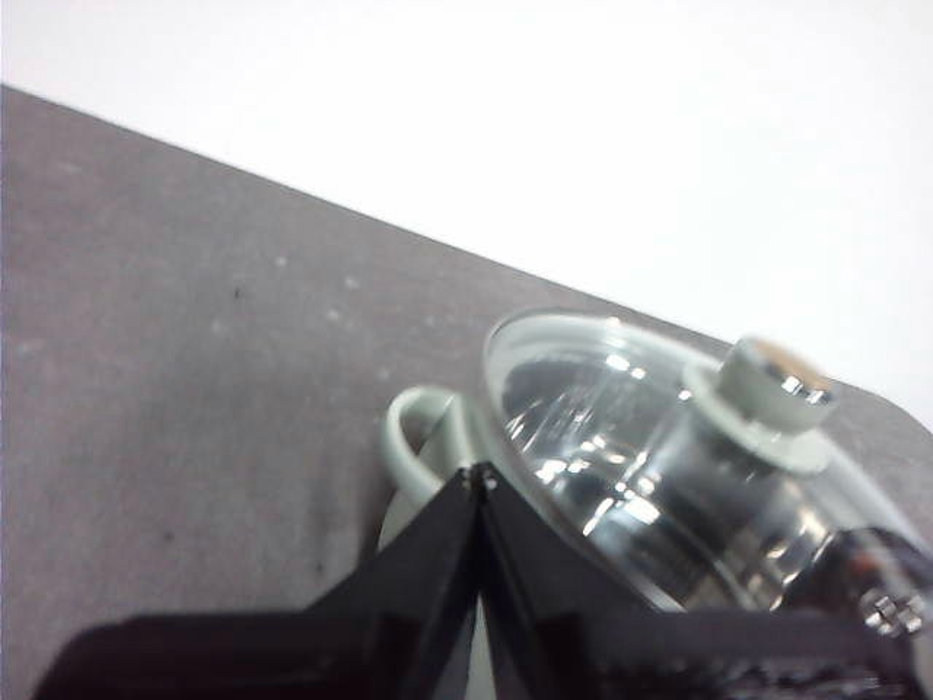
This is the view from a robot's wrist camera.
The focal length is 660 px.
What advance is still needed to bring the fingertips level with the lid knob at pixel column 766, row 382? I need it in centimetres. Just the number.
13.4

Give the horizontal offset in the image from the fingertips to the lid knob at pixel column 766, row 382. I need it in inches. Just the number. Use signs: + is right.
+4.6

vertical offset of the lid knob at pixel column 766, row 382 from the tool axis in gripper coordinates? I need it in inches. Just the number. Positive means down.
+1.4

